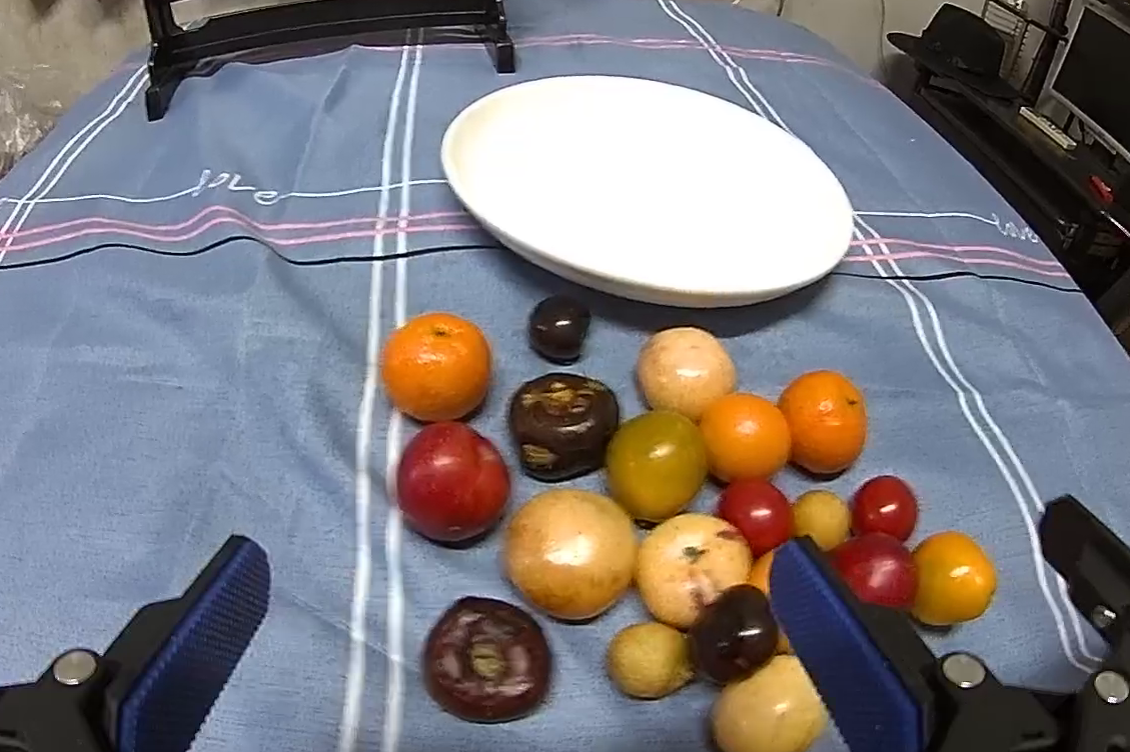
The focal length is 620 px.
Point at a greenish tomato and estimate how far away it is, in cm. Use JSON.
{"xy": [657, 465], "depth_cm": 21.8}
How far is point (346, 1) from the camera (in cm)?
52.0
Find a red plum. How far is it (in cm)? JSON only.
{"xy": [453, 482], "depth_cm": 20.6}
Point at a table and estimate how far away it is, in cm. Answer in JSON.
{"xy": [116, 350], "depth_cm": 27.7}
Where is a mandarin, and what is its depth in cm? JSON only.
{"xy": [436, 367], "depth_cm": 24.4}
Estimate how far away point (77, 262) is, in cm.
31.7
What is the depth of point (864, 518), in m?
0.213
